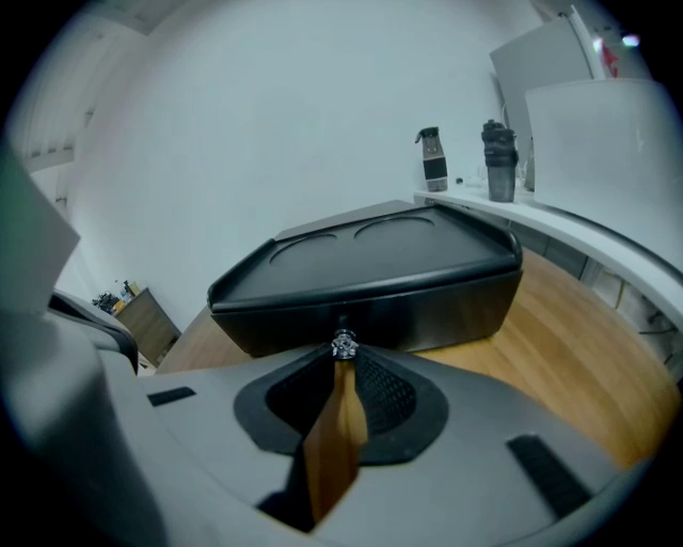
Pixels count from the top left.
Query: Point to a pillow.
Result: Not in frame.
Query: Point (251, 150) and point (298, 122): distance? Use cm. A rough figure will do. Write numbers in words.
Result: Twenty-five centimetres.
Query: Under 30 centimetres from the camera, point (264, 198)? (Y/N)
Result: N.
